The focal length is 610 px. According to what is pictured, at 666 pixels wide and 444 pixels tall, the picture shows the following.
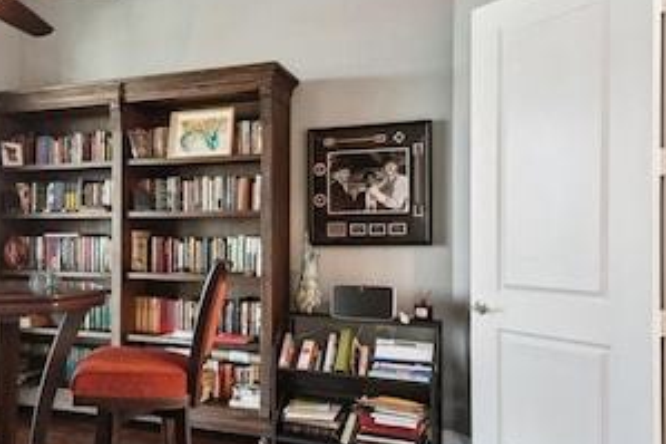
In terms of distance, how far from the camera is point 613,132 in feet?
8.20

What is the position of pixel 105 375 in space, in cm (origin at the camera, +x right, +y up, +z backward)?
(-76, -51, -190)

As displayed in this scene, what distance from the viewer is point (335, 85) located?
3.57 meters

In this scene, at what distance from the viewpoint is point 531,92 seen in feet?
9.02

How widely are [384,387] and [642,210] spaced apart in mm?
1545

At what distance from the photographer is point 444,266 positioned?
340cm

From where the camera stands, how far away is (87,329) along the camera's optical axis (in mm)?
3650

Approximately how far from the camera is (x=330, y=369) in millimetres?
3200

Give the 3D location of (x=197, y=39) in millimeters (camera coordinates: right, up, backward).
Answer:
(-881, 1160, -3772)

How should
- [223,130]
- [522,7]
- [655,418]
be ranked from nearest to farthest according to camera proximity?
[655,418] → [522,7] → [223,130]

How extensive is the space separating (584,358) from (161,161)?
2336 mm

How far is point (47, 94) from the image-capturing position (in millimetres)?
3581

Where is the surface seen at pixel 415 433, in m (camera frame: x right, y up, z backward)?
(0.37, -1.02, -3.05)

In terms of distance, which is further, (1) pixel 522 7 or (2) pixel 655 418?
(1) pixel 522 7

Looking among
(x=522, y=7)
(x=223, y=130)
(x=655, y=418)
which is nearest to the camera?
(x=655, y=418)

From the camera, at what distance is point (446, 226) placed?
3403mm

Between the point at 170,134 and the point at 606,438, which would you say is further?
the point at 170,134

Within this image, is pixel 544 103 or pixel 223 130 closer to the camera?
pixel 544 103

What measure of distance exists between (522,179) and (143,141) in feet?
6.96

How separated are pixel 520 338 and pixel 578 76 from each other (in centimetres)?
108

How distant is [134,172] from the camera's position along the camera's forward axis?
11.9 ft

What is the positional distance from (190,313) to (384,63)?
1.81m

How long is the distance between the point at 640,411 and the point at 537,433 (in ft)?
1.45
